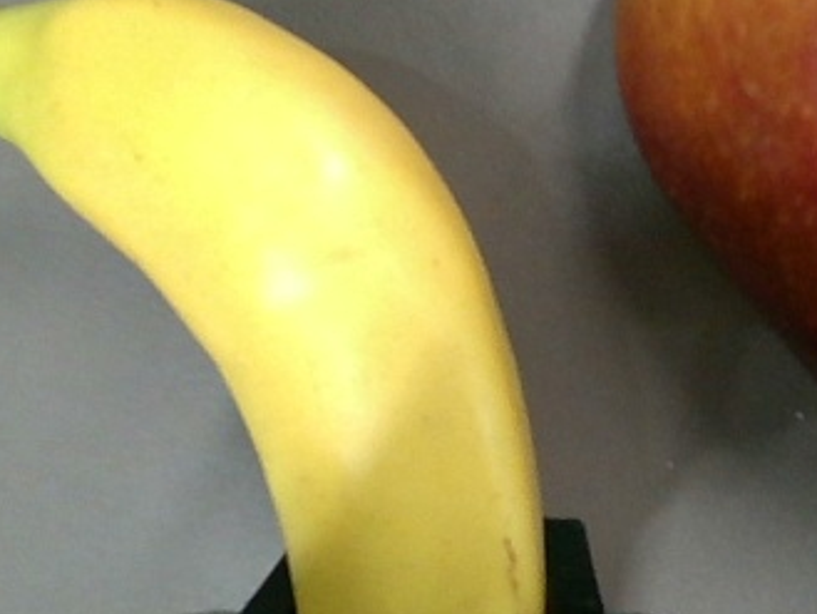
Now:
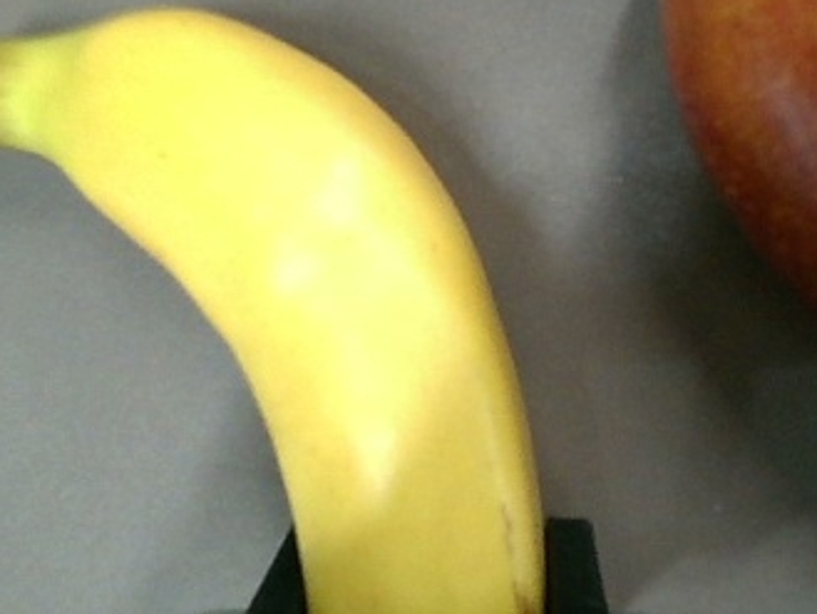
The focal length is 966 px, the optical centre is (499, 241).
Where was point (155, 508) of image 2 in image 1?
[172, 473]
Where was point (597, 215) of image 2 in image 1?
[562, 209]
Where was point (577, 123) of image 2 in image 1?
[544, 128]
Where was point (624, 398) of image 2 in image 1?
[587, 370]
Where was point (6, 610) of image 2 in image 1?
[37, 567]
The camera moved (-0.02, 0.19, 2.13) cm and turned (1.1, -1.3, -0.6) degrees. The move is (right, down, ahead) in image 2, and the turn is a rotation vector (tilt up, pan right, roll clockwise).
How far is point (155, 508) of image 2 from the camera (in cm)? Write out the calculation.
In image 1: (172, 473)
Lens distortion: small
Without the rotation = (172, 473) rotated by (-1.1, 1.3, 0.6) degrees = (192, 488)
Parallax in x = 192 - 155 = 37 px
Pixels from centre = 192 - 499 = -307 px
Depth = (focal length × move right - pixels from centre × move ahead) / parallax = (966 × (-0.02) - (-307) × 2.13) / 37 = (-19.32 - (-653.91)) / 37 = 634.59 / 37 = 17.2 cm
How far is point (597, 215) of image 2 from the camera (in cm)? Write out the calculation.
In image 1: (562, 209)
Lens distortion: small
Without the rotation = (562, 209) rotated by (-1.1, 1.3, 0.6) degrees = (584, 228)
Parallax in x = 584 - 597 = -13 px
Pixels from centre = 584 - 499 = 85 px
Depth = (focal length × move right - pixels from centre × move ahead) / parallax = (966 × (-0.02) - 85 × 2.13) / (-13) = (-19.32 - 181.05) / (-13) = -200.37 / (-13) = 15.4 cm
